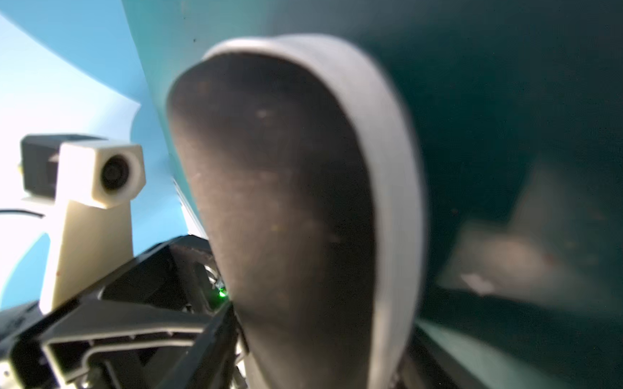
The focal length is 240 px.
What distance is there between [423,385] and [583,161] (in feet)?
0.20

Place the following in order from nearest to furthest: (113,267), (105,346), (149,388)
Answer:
(105,346) → (149,388) → (113,267)

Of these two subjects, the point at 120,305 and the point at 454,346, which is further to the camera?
the point at 120,305

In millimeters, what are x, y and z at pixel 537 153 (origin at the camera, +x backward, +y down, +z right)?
(-46, -7, 41)

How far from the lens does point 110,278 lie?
13.7cm

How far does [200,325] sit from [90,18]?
0.49 m

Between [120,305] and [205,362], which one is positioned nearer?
[205,362]

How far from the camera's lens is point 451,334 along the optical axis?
0.08 meters

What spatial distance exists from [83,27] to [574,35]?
554 millimetres

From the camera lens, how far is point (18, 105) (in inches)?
13.88

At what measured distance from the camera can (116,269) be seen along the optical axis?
14.8 cm

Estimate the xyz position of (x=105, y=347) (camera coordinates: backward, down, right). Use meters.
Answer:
(-0.100, 0.061, -0.088)

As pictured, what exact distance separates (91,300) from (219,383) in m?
0.09

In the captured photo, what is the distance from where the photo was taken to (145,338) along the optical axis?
105 mm

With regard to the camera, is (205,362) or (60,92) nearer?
(205,362)

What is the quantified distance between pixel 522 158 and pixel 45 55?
57.4cm

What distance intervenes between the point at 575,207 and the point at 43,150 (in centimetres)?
19.2

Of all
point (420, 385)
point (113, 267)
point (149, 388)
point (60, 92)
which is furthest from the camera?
point (60, 92)

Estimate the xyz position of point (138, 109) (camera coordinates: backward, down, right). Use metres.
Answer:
(-0.453, -0.158, -0.342)

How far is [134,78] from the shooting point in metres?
0.42

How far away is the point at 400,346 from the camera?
0.07 meters

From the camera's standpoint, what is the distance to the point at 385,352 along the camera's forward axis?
6.8cm

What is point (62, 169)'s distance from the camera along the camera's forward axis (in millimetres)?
109
